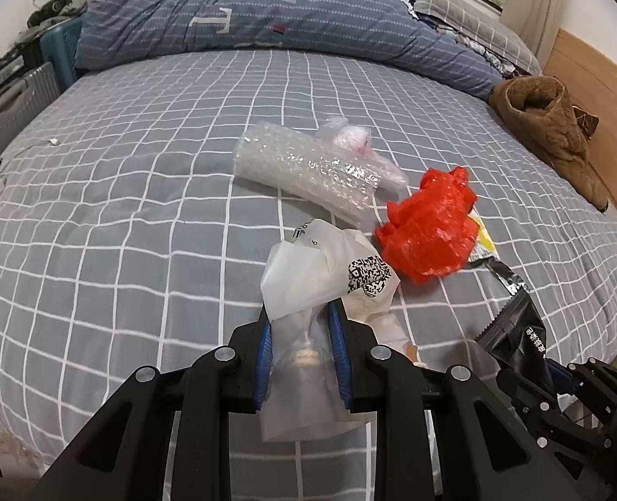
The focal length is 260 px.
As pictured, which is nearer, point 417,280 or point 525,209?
point 417,280

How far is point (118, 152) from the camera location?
0.870 ft

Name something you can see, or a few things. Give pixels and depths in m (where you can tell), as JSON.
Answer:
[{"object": "crumpled white plastic bag", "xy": [325, 273], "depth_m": 0.101}, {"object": "small clear bag", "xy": [351, 137]}, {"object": "bed", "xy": [141, 201], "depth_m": 0.227}, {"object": "bunched blue quilt", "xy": [260, 17], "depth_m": 0.504}]

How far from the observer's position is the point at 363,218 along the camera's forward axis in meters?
0.251

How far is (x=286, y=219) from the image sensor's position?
235 millimetres

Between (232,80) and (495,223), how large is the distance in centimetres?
52.9

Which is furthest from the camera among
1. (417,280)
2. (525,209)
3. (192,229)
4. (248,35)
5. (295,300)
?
(248,35)

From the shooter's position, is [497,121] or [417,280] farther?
[497,121]

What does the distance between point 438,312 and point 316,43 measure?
763 mm

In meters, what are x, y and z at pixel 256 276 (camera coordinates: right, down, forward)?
(-0.040, 0.020, 0.199)

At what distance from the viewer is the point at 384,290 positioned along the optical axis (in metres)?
0.110

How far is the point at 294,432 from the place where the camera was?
0.083m

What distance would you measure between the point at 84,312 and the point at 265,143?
220 mm

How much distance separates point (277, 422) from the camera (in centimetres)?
8.6

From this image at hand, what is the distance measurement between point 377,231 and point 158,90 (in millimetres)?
506

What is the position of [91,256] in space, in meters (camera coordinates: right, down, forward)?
(-0.195, 0.007, 0.178)

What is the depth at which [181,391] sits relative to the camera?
6.3 cm

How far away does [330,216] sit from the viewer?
0.245 meters
